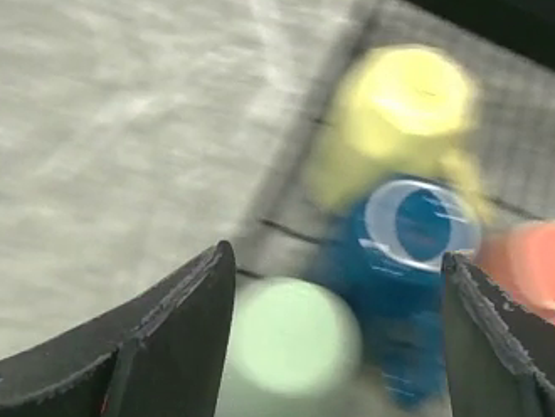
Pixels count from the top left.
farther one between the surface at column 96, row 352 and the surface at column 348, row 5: The surface at column 348, row 5.
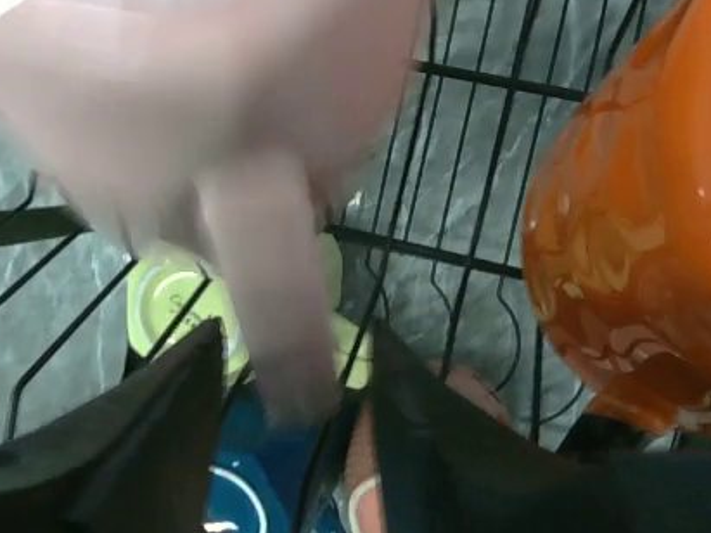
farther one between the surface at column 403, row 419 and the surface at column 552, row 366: The surface at column 552, row 366.
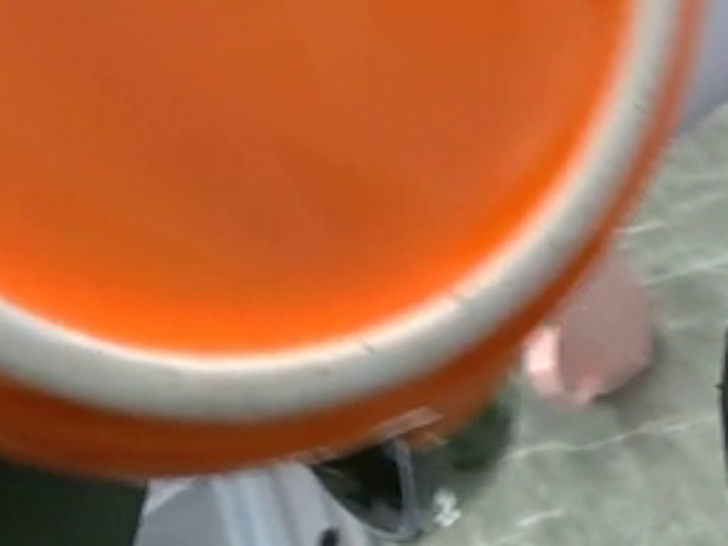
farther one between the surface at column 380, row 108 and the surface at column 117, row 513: The surface at column 117, row 513.
